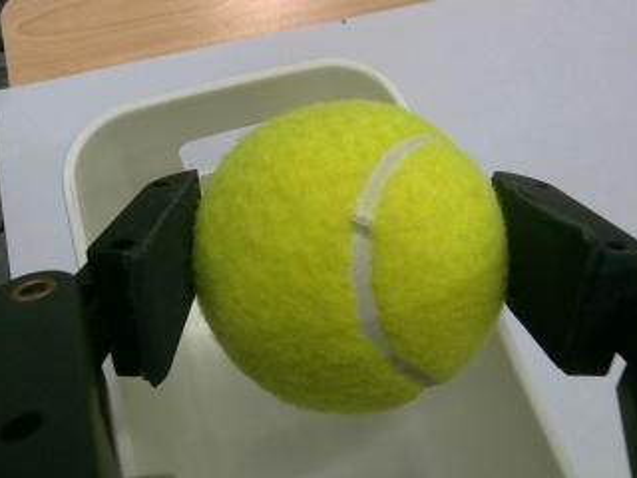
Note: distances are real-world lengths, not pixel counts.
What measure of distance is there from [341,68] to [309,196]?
73mm

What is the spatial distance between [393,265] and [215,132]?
0.092 metres

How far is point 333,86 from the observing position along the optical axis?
140mm

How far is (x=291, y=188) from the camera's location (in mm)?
79

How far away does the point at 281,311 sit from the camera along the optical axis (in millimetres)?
80

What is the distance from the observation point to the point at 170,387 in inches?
6.87

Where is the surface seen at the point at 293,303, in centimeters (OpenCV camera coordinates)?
(-0.5, 1.2, 7.9)

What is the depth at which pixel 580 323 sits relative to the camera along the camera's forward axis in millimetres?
79

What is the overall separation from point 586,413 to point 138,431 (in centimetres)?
18.9

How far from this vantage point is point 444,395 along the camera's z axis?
0.154 m

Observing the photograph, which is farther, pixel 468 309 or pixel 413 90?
pixel 413 90

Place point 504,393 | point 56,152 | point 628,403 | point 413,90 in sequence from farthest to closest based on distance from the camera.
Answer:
point 413,90 > point 56,152 > point 504,393 > point 628,403

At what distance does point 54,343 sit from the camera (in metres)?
0.061

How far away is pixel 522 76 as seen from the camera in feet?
0.855

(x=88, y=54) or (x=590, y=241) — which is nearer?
(x=590, y=241)

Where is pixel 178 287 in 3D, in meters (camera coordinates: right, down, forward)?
(-0.029, 0.010, 0.090)

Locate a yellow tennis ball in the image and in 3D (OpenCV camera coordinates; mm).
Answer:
(351, 255), at (6, 3, 77)

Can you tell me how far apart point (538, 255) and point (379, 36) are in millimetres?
217
